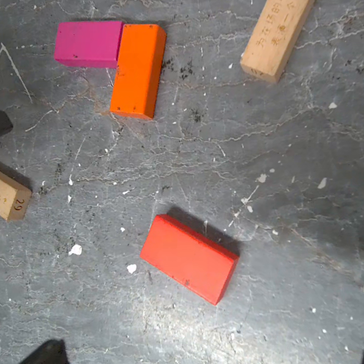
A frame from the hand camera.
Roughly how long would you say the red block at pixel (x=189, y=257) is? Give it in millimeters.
about 61 millimeters
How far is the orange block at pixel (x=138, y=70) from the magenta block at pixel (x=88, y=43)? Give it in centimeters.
about 5.0 centimeters
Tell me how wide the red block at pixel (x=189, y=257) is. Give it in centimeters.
about 3.2 centimeters
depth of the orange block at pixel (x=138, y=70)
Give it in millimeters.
about 216 millimeters
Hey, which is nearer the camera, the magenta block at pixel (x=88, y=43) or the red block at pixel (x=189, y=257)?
the red block
